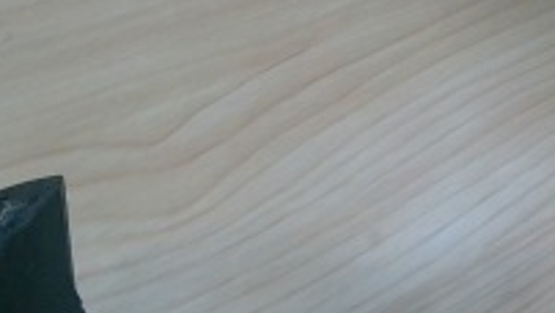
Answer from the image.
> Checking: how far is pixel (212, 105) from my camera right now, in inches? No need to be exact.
7 in
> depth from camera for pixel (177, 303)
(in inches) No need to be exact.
5 in
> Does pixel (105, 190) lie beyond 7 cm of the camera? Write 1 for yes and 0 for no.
1
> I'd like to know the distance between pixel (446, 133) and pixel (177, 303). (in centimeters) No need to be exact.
9 cm
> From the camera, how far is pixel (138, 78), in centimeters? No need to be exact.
19 cm
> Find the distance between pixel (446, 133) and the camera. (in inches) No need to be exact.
7 in
